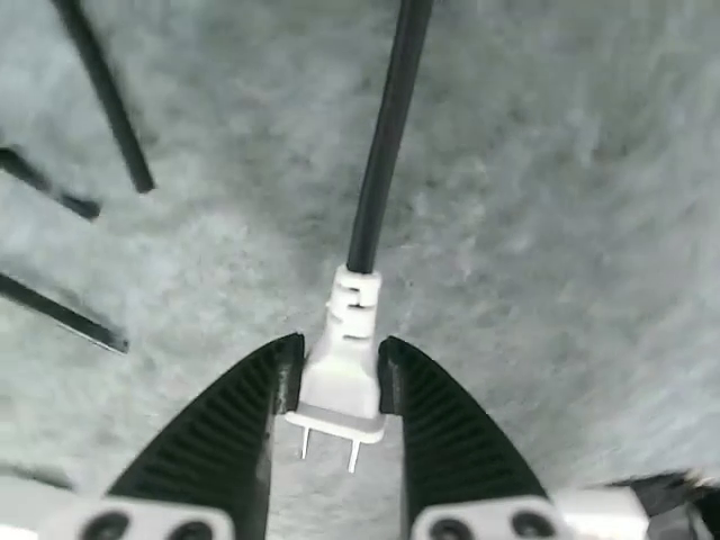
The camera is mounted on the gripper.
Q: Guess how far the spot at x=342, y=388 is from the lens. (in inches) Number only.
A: 4.5
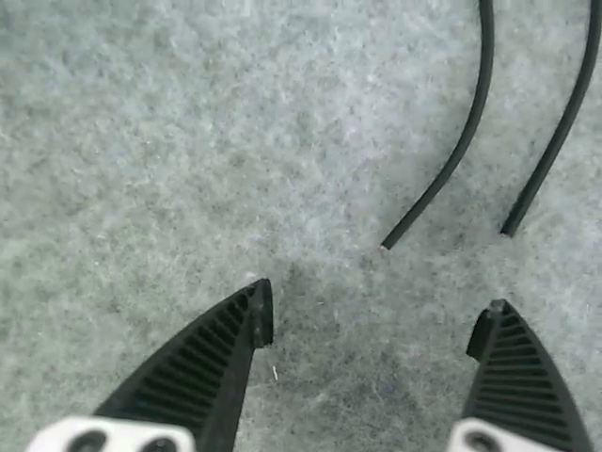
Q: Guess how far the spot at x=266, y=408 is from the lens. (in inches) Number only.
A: 5.4
